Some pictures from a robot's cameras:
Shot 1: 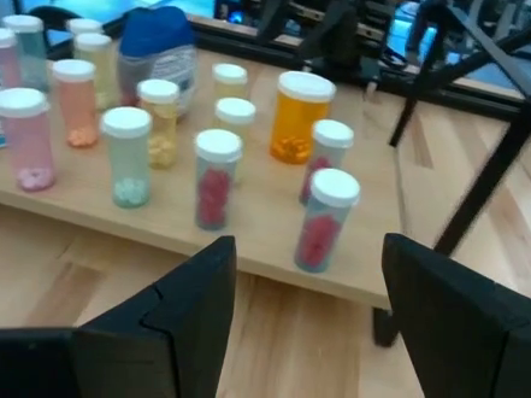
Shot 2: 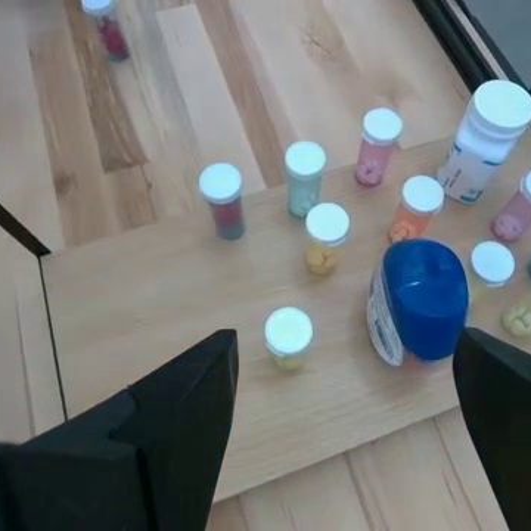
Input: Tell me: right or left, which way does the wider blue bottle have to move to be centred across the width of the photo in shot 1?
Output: right
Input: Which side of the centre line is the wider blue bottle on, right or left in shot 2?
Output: right
